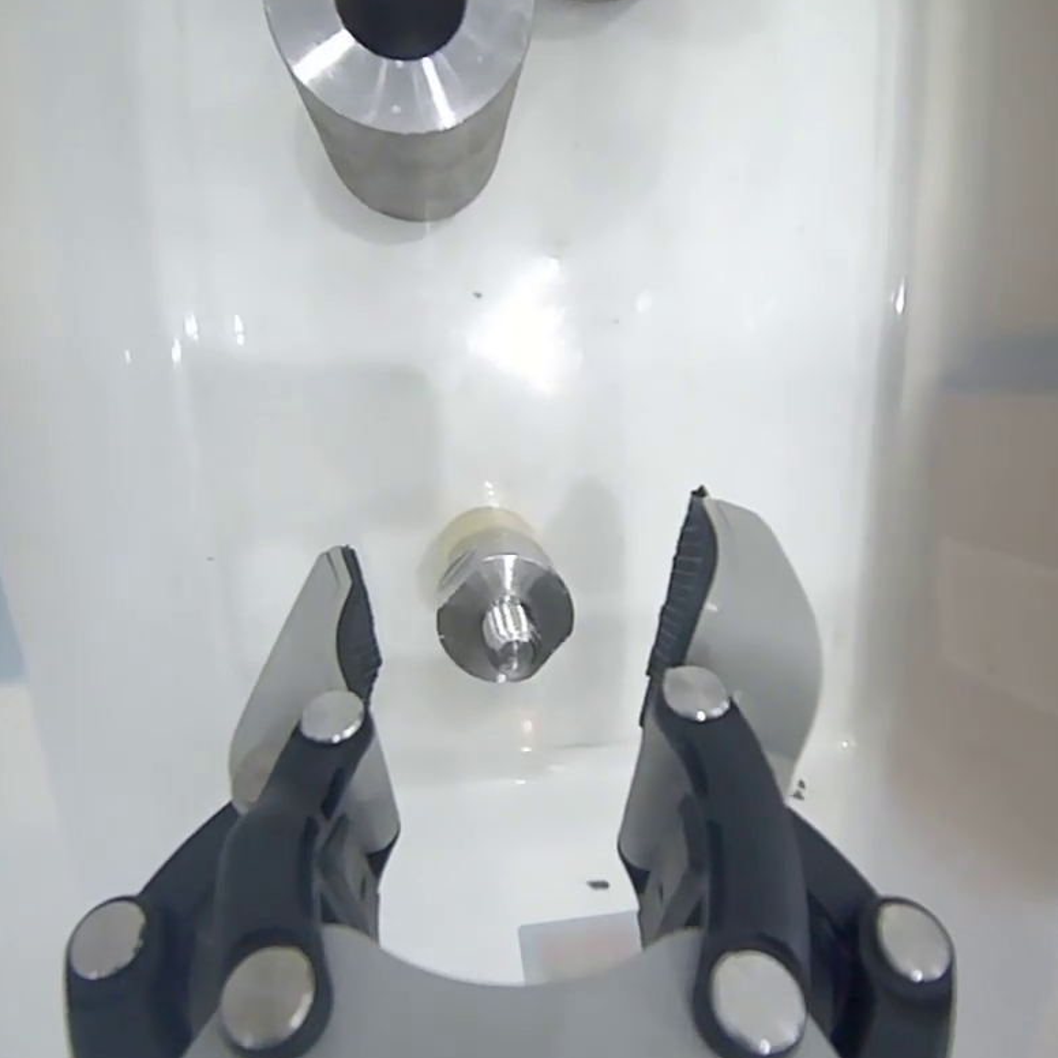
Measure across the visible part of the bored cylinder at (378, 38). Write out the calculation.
Actual span ≈ 3.6 cm
Edges: (273, 38), (528, 38)
Span in pixels = 528 - 273 = 255 px
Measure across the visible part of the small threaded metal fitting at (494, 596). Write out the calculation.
Actual span ≈ 2.4 cm
Edges: (436, 631), (551, 563)
Span in pixels = √((551 - 436)² + (631 - 563)²) = 134 px
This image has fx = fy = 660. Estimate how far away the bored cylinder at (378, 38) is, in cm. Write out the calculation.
Depth = focal length × actual span / span in pixels = 660 × 3.6 / 255 = 9.3 cm
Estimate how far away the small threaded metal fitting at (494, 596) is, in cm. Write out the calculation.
Depth = focal length × actual span / span in pixels = 660 × 2.4 / 134 = 11.8 cm
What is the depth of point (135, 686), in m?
0.156
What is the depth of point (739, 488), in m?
0.165
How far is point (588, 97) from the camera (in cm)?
13.9
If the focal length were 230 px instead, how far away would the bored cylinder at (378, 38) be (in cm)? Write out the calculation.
Depth = focal length × actual span / span in pixels = 230 × 3.6 / 255 = 3.2 cm
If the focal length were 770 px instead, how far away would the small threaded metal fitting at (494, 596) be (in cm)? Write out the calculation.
Depth = focal length × actual span / span in pixels = 770 × 2.4 / 134 = 13.8 cm
